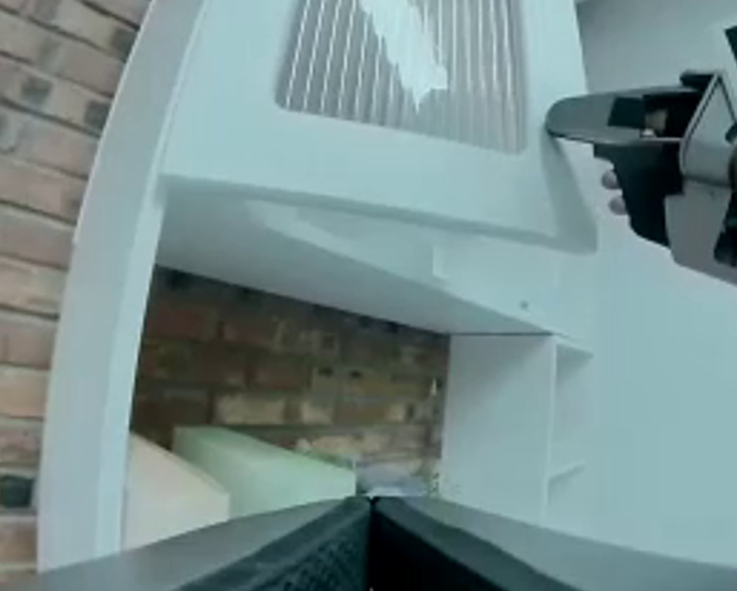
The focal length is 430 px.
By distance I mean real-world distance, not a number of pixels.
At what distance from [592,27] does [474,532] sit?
1.90m

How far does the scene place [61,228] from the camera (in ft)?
1.47

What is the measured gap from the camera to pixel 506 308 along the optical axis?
60.2 cm

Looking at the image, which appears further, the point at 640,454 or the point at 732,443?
the point at 640,454

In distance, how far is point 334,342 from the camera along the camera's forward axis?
30.10 inches

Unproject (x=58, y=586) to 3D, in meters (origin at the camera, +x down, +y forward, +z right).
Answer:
(0.053, 0.060, -0.055)

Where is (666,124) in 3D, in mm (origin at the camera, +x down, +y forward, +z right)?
(-101, 218, 178)

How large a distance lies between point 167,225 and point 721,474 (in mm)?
1315

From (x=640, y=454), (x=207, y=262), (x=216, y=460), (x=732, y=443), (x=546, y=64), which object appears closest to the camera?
(x=546, y=64)

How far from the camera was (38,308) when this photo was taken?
1.403ft

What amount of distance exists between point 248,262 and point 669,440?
116.7 centimetres

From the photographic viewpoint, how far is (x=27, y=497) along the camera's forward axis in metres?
0.40

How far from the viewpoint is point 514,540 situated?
0.08m

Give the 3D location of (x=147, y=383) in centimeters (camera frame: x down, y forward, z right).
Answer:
(11.4, 51.9, -28.4)

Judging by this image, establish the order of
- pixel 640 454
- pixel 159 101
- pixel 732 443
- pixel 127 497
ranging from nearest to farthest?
pixel 127 497 → pixel 159 101 → pixel 732 443 → pixel 640 454

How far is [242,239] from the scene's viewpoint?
1.154 feet

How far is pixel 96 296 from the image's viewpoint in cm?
28.4

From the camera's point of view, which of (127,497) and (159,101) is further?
(159,101)

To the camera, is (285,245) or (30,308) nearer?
(285,245)

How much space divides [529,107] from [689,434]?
111.5cm

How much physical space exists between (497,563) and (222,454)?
36.5cm

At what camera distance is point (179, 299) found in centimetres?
55.7

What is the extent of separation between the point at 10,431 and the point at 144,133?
38.0 cm
